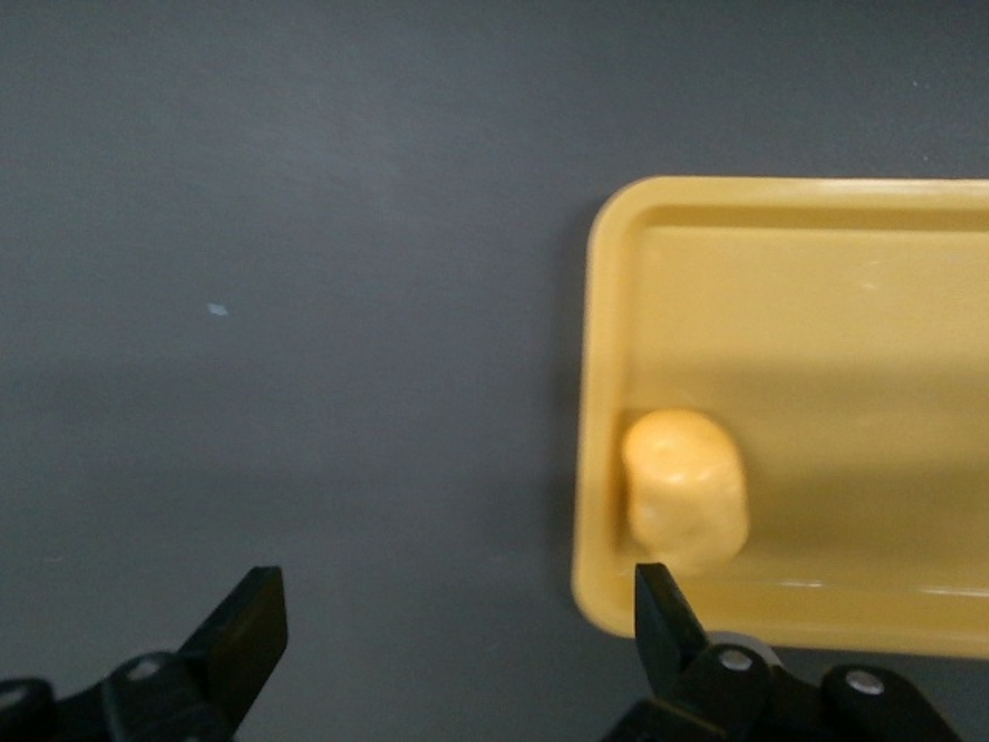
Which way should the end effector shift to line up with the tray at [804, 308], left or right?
right
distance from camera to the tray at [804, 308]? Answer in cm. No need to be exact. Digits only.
32
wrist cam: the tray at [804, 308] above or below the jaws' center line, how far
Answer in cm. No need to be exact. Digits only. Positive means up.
+9
